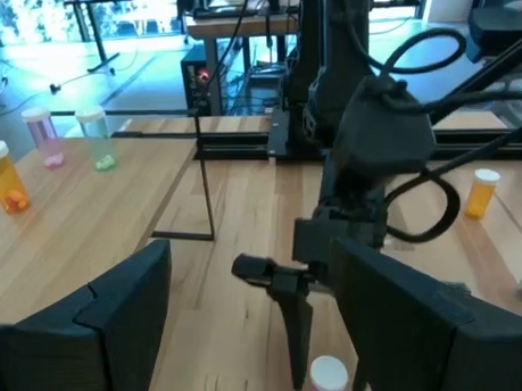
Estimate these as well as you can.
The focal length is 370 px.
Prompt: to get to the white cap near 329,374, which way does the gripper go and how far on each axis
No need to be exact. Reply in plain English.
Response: To get to the white cap near 329,374: 73 mm right, 163 mm down and 109 mm forward.

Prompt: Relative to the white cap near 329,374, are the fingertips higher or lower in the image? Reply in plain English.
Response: The fingertips are higher in the image.

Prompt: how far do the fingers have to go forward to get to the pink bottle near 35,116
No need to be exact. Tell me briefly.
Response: The pink bottle near 35,116: 295 mm.

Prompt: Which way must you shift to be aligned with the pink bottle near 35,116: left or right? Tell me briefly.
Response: Left for the pink bottle near 35,116.

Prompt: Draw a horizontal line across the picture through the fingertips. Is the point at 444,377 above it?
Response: No.

